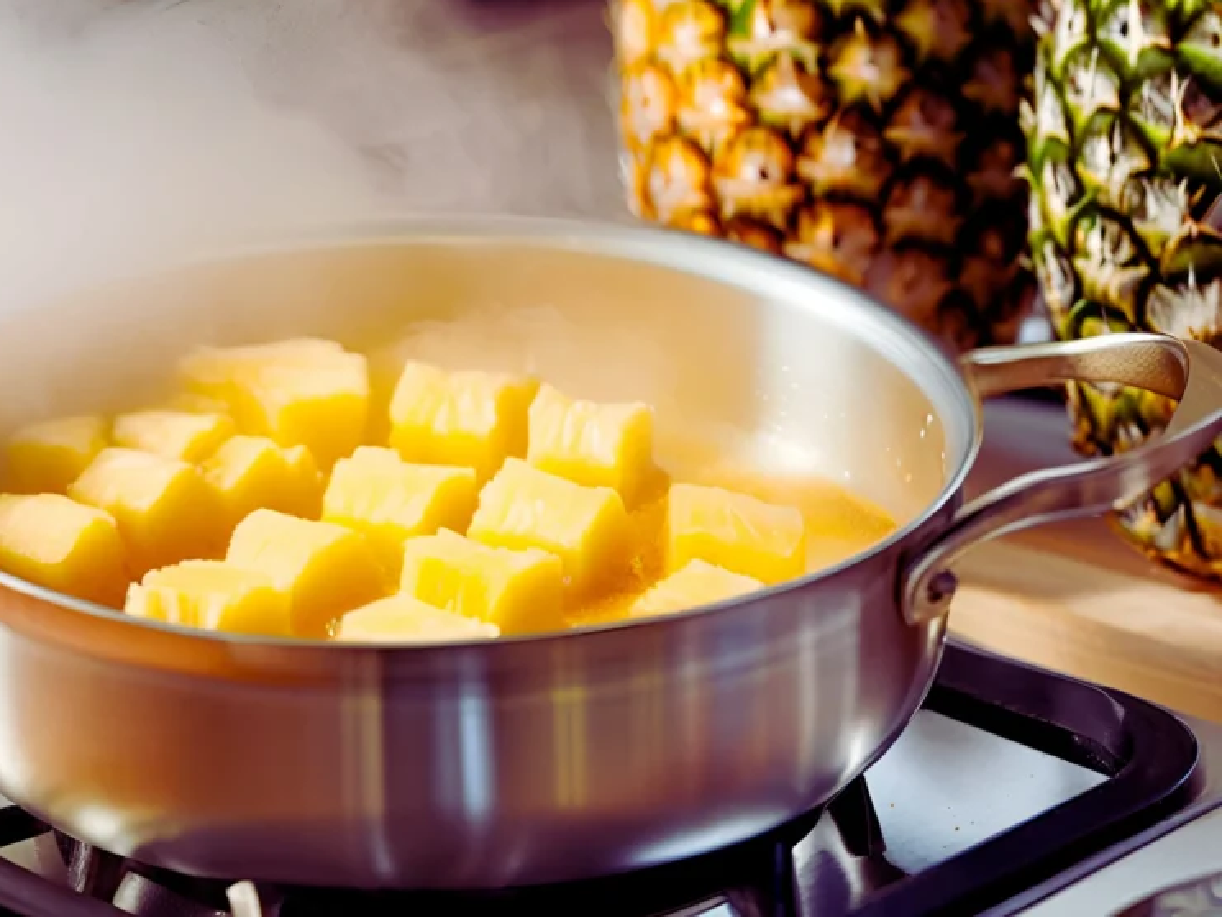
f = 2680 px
The estimated length of the pineapple chunk @ column 289, row 392 is 0.05 m.
